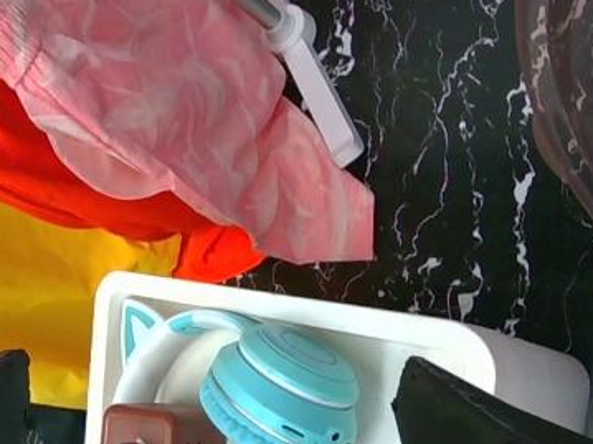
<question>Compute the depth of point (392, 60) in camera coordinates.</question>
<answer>about 691 mm</answer>
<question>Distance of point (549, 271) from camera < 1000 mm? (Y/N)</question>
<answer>Y</answer>
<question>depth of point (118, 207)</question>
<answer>about 559 mm</answer>
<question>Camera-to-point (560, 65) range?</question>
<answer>about 601 mm</answer>
